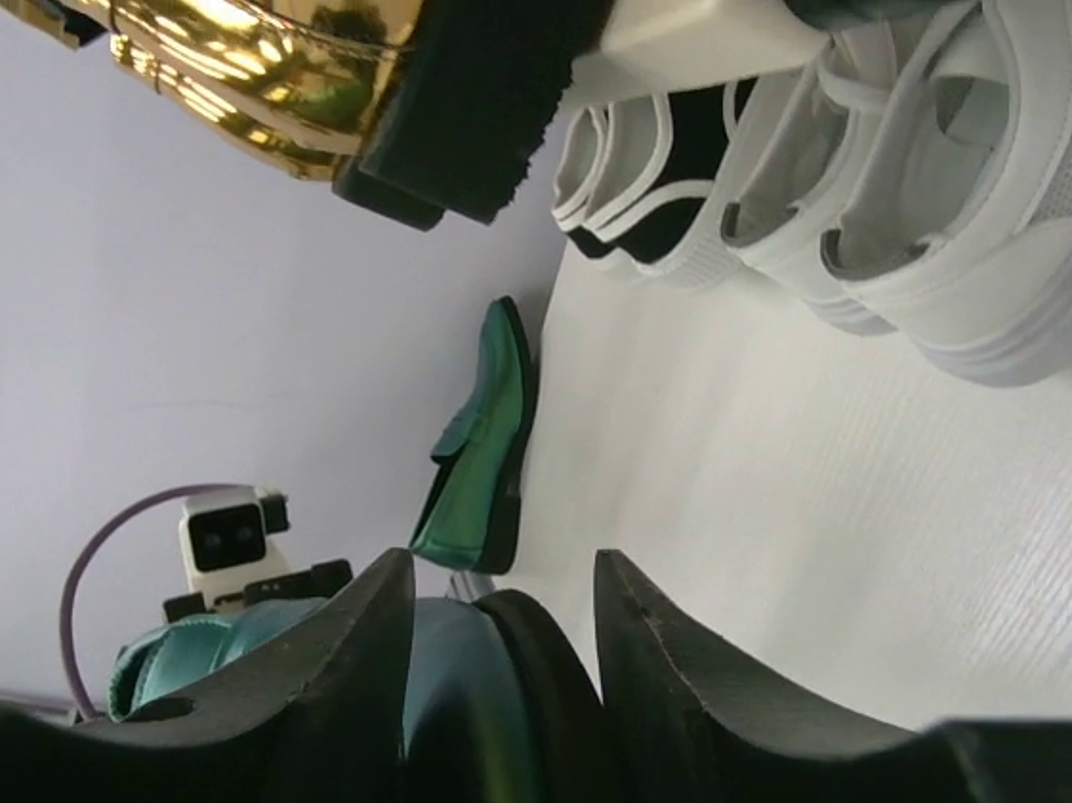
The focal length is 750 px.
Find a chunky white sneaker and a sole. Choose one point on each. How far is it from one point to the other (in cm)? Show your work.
Chunky white sneaker: pixel (985, 237), depth ≈ 21.9 cm
Sole: pixel (458, 132), depth ≈ 15.8 cm
Difference in the image plane ≈ 15.1 cm
Depth difference = 21.9 − 15.8 = 6.1 cm
Straight-line distance = √(difference in the image plane² + depth difference²) = √(15.1² + 6.1²) = 16.3 cm
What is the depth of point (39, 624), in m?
0.861
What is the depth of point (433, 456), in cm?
78.5
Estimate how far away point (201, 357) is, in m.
0.783
